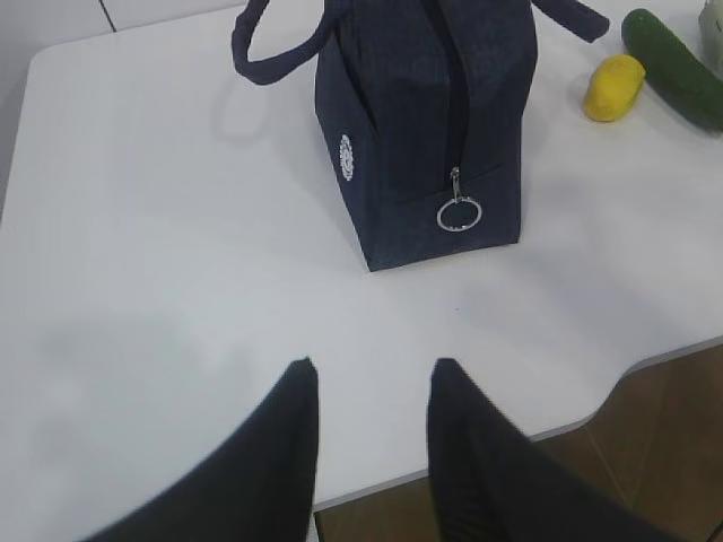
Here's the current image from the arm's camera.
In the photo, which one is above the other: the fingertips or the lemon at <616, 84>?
The lemon at <616, 84>
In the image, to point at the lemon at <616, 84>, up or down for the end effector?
Up
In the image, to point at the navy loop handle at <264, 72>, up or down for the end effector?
Up
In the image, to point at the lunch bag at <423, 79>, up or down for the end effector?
Up
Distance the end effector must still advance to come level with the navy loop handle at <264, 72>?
Roughly 28.8 centimeters
